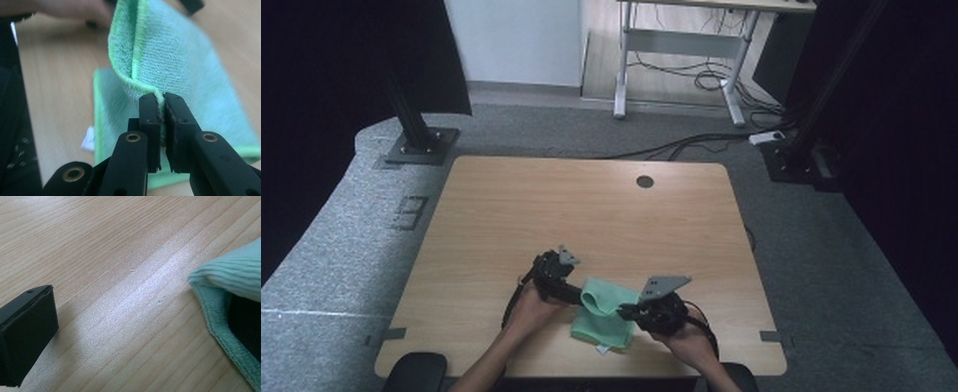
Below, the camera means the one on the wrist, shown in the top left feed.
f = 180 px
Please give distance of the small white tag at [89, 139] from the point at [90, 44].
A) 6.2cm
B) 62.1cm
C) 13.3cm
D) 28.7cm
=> C
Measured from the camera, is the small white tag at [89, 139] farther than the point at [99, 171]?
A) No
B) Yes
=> B
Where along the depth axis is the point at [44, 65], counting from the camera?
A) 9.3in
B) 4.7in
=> A
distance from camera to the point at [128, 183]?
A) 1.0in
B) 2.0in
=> B
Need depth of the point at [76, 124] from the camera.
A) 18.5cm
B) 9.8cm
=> A
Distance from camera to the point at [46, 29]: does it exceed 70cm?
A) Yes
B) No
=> B
